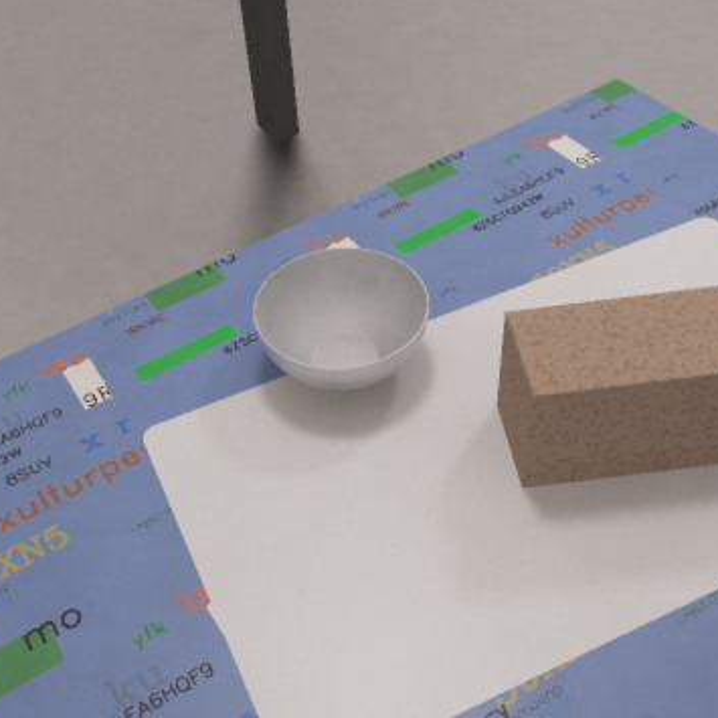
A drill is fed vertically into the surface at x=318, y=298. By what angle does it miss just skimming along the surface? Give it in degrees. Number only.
39
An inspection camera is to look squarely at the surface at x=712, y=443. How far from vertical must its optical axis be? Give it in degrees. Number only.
90
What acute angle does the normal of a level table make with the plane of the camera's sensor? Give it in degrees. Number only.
47
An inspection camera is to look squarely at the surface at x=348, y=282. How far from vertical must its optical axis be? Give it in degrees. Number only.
60
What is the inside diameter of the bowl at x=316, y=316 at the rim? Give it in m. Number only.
0.14
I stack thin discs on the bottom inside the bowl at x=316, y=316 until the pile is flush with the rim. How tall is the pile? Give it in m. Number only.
0.06
